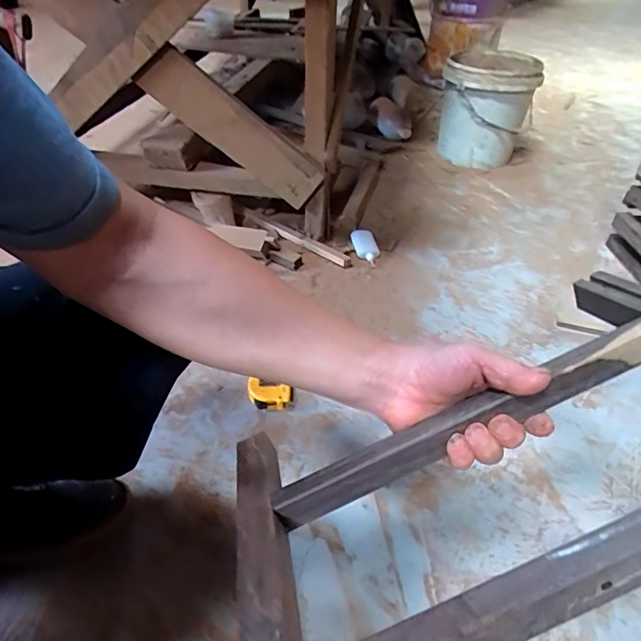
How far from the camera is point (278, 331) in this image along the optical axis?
1.115 ft

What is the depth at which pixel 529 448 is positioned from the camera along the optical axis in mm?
653

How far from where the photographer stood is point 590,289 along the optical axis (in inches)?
16.98

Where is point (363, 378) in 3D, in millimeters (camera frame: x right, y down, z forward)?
(34, 45, 363)

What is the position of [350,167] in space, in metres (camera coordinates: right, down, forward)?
(0.086, -0.441, 1.329)

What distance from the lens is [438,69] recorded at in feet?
5.686

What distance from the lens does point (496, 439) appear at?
348 millimetres

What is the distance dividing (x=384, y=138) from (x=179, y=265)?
4.215 ft

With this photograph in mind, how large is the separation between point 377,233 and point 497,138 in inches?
19.94

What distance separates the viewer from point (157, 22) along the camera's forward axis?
75.3 centimetres

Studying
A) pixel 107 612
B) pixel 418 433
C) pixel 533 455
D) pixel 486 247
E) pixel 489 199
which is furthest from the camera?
pixel 489 199

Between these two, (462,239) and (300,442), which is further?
(462,239)

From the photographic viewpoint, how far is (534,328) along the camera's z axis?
879 millimetres

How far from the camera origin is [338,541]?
56.3cm

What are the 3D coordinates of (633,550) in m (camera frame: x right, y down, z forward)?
(0.154, 0.113, 0.227)

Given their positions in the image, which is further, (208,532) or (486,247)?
(486,247)

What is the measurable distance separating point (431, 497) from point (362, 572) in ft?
0.452

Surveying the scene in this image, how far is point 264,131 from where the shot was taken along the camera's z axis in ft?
2.851

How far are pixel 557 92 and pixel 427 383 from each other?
2.377 metres

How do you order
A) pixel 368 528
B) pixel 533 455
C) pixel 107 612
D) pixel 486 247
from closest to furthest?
pixel 107 612 → pixel 368 528 → pixel 533 455 → pixel 486 247

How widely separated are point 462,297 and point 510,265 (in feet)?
0.587

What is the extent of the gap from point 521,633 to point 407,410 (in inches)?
6.29

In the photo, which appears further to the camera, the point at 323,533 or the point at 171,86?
the point at 171,86
